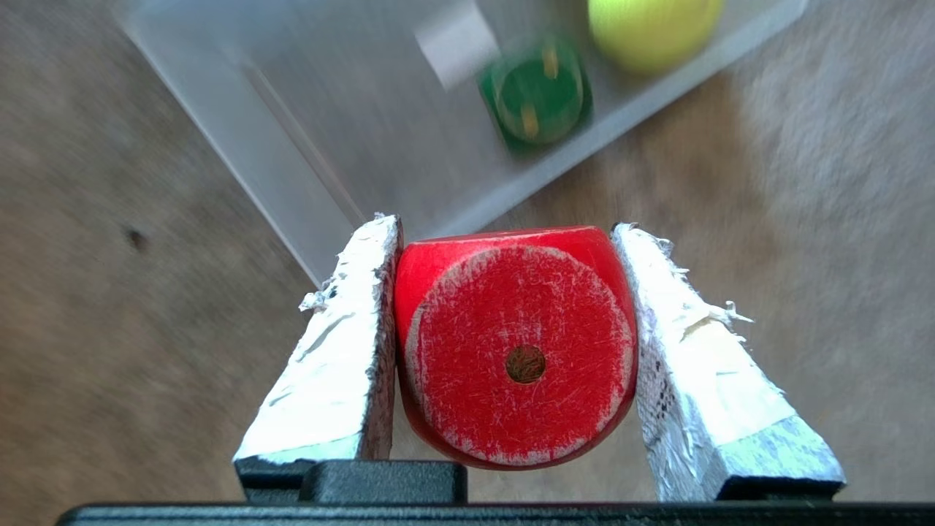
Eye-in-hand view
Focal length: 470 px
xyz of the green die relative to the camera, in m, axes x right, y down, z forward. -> (0.037, -0.092, 0.253)
